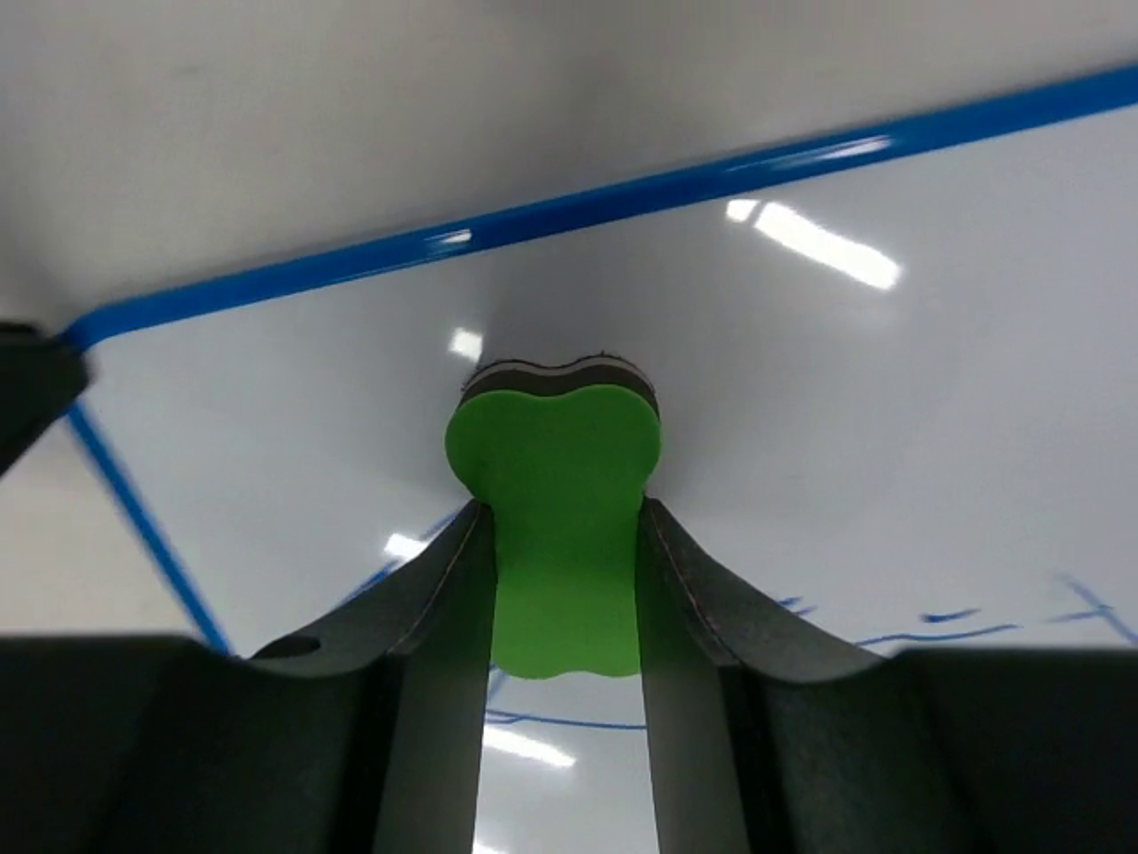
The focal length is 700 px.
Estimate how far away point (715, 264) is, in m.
0.133
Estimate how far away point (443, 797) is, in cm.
8.6
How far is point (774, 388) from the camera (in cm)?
14.4
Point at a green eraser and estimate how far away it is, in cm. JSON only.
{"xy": [555, 445], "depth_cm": 13.2}
